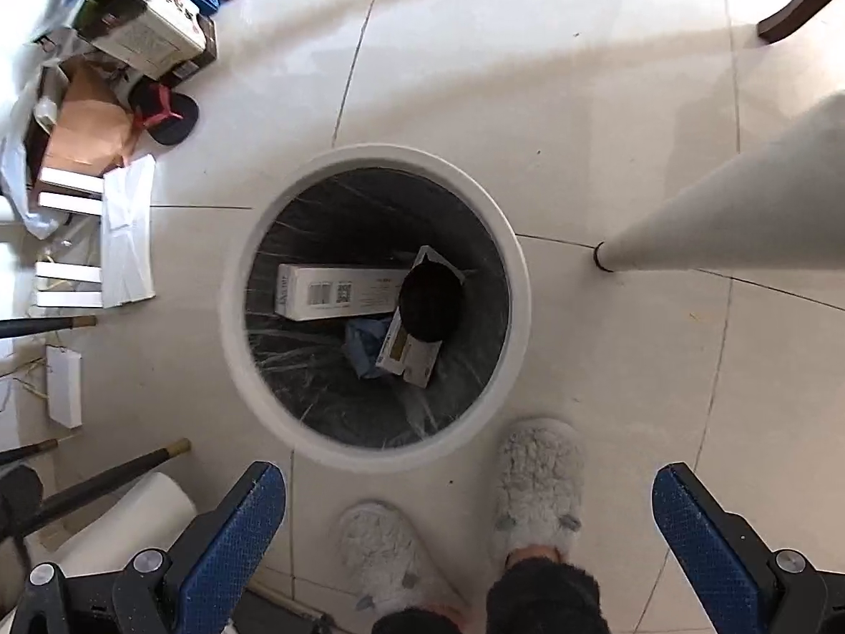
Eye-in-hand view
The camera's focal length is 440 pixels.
What does the white carton at pixel [310, 291] measure across? Round it. Around 5 cm across.
